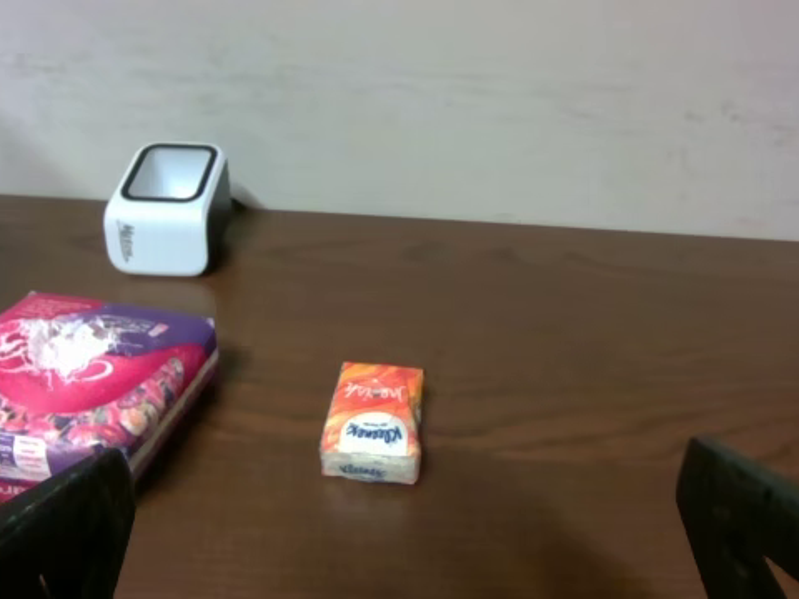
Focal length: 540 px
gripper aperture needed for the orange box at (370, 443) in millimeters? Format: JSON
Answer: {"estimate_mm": 49}
